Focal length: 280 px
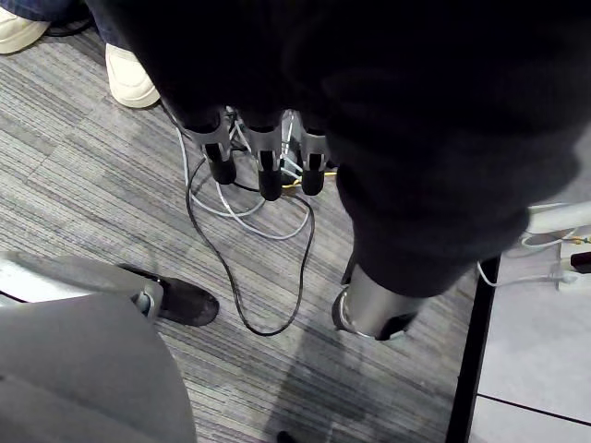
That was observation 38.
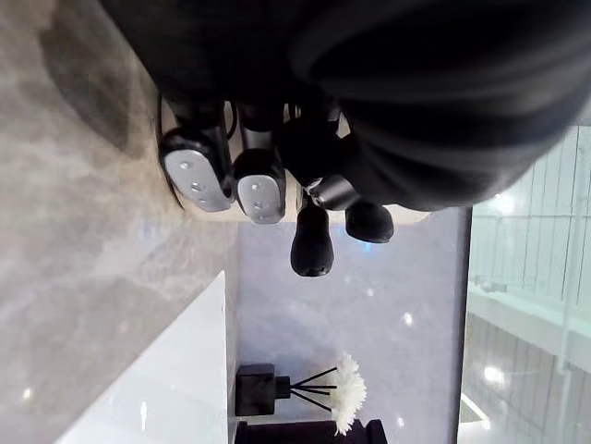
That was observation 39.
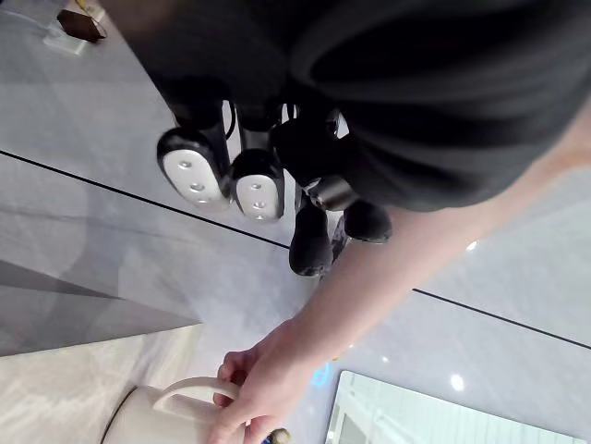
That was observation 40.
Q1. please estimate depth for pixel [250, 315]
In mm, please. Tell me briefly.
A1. 550 mm, roughly.

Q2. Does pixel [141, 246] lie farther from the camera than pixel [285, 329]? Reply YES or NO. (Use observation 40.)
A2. YES

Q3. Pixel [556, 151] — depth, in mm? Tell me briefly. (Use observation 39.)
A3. 394 mm, roughly.

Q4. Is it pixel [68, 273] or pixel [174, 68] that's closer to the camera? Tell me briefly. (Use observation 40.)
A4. Pixel [174, 68] is nearer the lens.

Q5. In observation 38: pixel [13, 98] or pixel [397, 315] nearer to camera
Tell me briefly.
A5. The closer one is pixel [397, 315].

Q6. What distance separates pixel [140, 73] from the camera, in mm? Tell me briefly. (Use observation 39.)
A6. Maybe 76 mm.

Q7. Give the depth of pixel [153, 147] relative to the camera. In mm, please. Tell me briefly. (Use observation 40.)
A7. Estimated at 590 mm.

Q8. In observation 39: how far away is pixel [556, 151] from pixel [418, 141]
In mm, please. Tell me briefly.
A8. Estimated: 487 mm.

